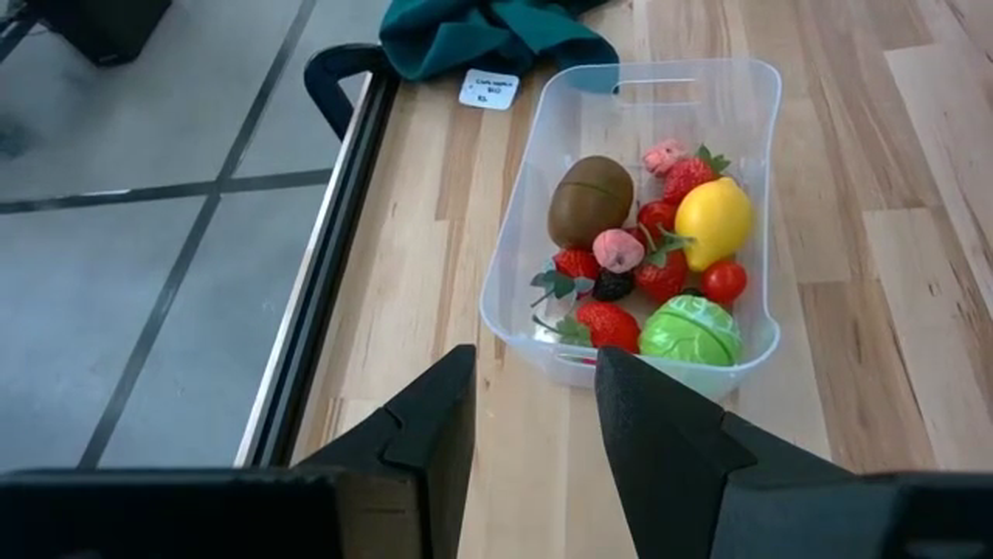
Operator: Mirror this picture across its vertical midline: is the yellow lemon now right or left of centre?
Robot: left
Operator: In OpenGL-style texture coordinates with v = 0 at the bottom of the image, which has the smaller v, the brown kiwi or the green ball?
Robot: the green ball
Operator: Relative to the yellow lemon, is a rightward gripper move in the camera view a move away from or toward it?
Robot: toward
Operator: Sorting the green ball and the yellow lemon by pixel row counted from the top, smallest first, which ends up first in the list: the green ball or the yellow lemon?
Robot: the yellow lemon
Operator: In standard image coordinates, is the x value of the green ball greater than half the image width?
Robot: yes
